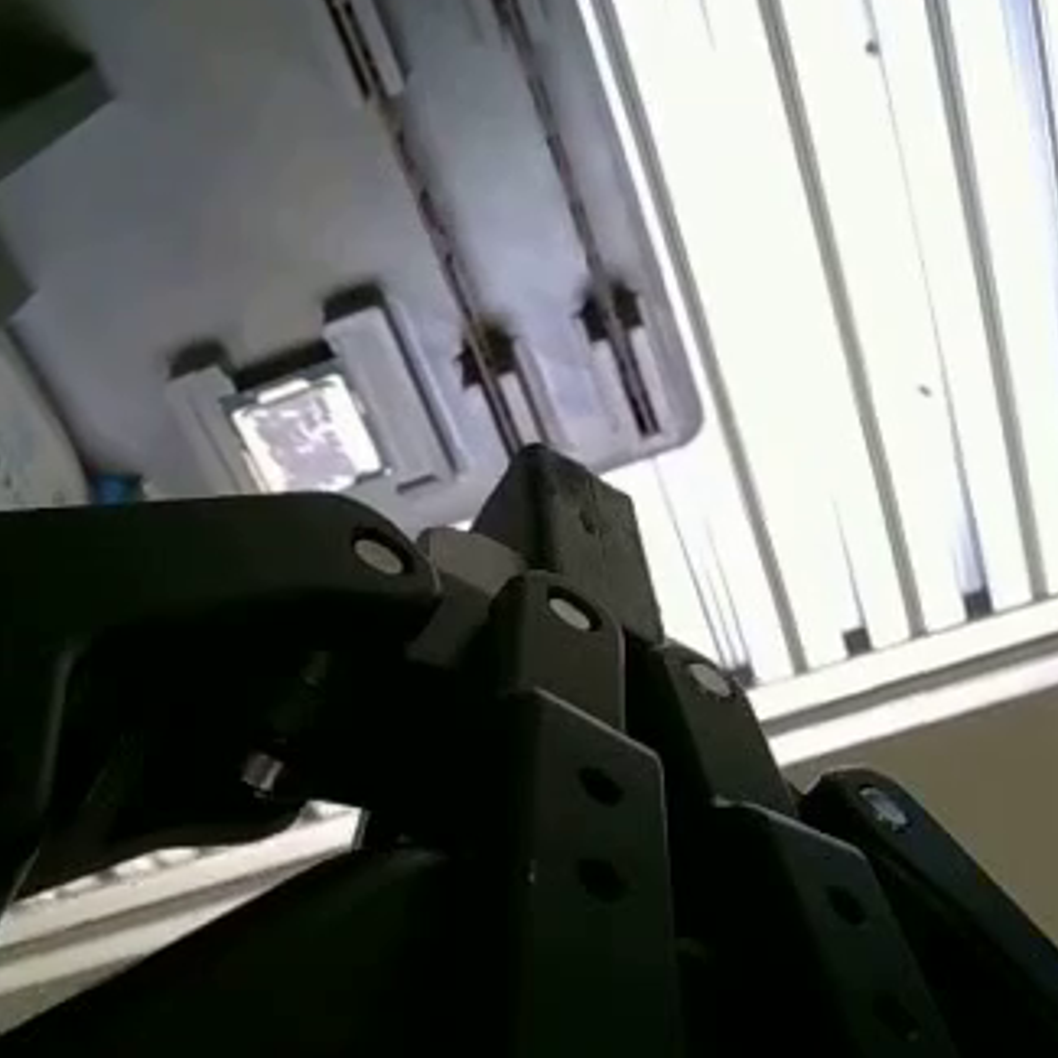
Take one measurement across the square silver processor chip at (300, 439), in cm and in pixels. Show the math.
Physical span ~ 3.5 cm
Edge pixels: (248, 462), (362, 414)
Apparent span = sqrt((362 - 248)**2 + (462 - 414)**2) = 124 px
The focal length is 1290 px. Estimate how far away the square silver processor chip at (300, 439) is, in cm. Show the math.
Depth = focal length * physical span / apparent span = 1290 * 3.5 / 124 = 36.4 cm
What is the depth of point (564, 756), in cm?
9.3
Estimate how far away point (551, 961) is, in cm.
7.3
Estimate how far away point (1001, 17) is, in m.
0.322
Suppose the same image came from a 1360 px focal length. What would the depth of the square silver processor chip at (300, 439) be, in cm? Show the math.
Depth = focal length * physical span / apparent span = 1360 * 3.5 / 124 = 38.4 cm
